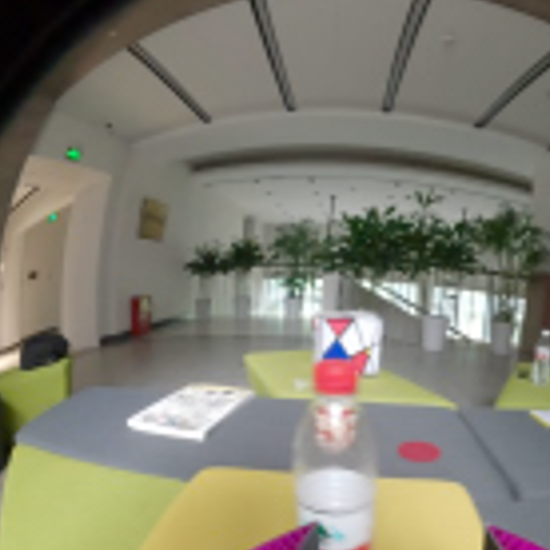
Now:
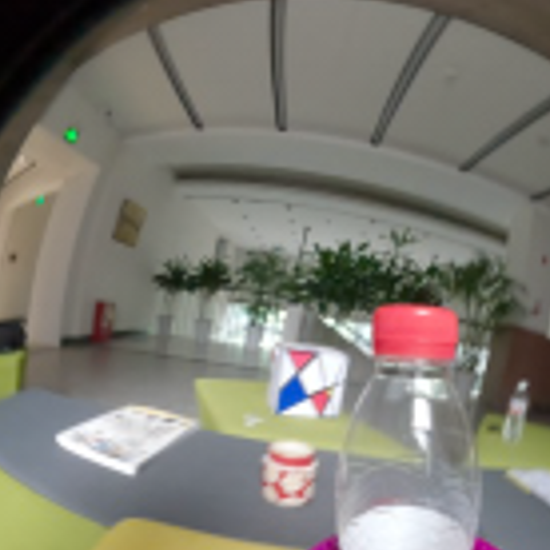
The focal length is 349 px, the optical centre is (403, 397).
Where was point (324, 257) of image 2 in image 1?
[353, 224]
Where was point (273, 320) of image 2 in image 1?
[310, 290]
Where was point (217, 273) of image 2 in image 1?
[249, 251]
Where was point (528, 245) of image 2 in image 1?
out of view
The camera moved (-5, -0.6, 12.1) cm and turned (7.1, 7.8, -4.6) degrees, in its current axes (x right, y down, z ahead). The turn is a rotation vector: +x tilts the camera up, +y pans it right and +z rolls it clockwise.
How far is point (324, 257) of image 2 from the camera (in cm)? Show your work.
Match in image 1: (353, 224)
Lens distortion: too large to triangulate
Estimated depth ≈ 357.4 cm
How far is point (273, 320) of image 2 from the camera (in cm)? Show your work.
Match in image 1: (310, 290)
Lens distortion: too large to triangulate
Estimated depth ≈ 613.7 cm
